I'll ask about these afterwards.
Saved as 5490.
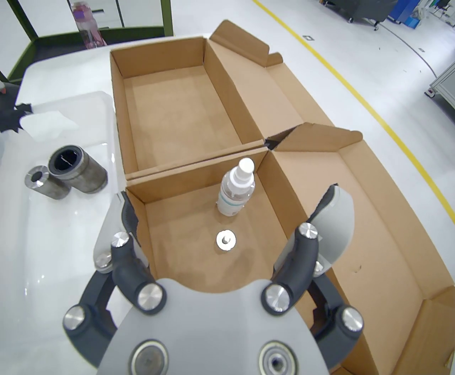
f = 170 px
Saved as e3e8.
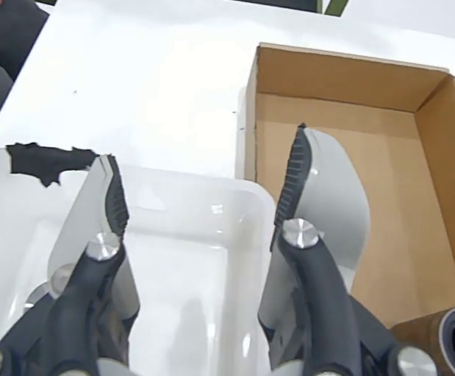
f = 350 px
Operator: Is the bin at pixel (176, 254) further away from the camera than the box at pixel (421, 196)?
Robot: no
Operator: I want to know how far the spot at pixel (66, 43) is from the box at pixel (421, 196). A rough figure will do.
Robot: 17 inches
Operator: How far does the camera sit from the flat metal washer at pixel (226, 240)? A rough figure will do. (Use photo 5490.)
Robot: 10 inches
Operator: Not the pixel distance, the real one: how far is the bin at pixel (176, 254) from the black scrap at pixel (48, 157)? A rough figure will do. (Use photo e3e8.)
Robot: 5 inches
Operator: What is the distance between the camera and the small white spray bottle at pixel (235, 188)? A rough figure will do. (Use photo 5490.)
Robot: 7 inches
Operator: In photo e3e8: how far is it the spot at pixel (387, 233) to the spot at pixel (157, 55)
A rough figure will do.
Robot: 13 inches
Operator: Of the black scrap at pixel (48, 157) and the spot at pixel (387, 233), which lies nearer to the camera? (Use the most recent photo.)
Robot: the black scrap at pixel (48, 157)
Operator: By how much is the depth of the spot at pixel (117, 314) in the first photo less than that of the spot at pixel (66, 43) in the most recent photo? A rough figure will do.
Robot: 7 inches
